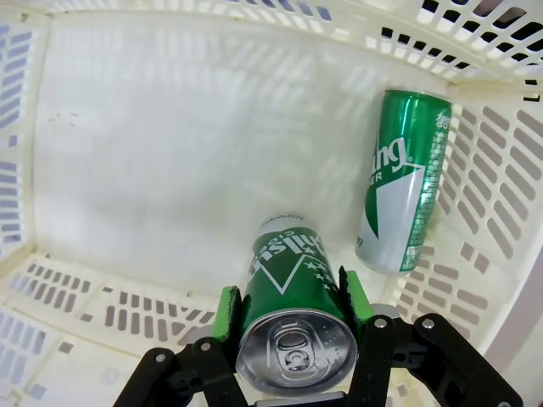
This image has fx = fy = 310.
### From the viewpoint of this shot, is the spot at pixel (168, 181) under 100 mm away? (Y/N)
N

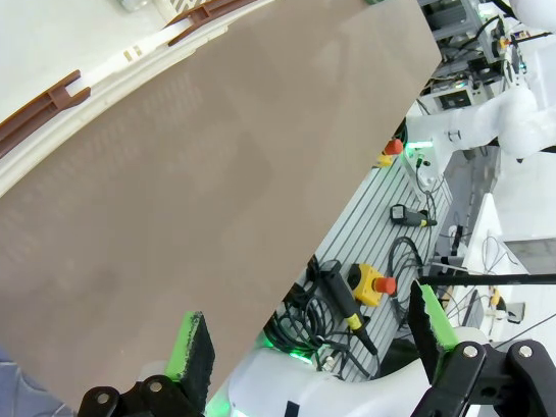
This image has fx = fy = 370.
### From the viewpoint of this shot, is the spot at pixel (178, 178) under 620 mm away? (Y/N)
Y

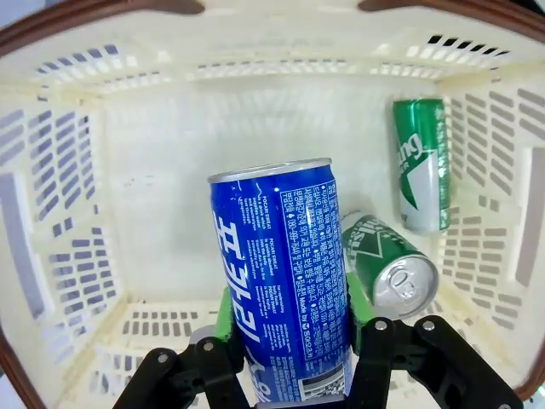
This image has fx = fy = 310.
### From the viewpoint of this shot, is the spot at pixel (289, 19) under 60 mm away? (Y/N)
N

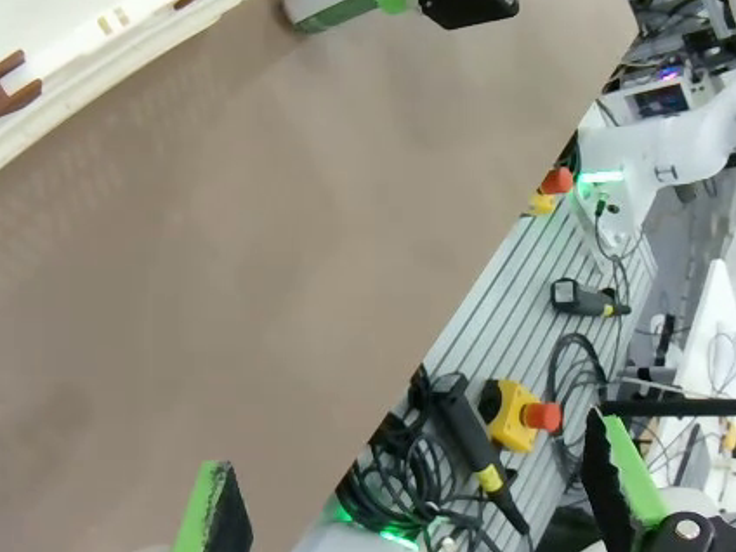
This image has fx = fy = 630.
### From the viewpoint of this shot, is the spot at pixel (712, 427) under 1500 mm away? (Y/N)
Y

